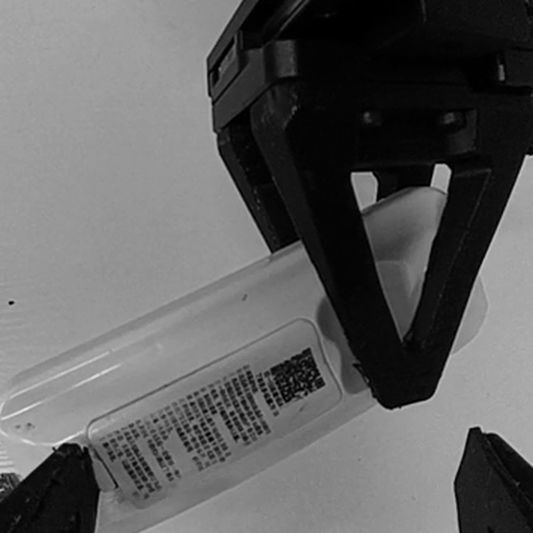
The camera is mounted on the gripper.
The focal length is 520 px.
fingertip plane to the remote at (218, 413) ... 1.5 centimeters
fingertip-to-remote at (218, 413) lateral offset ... left: 1.3 centimeters
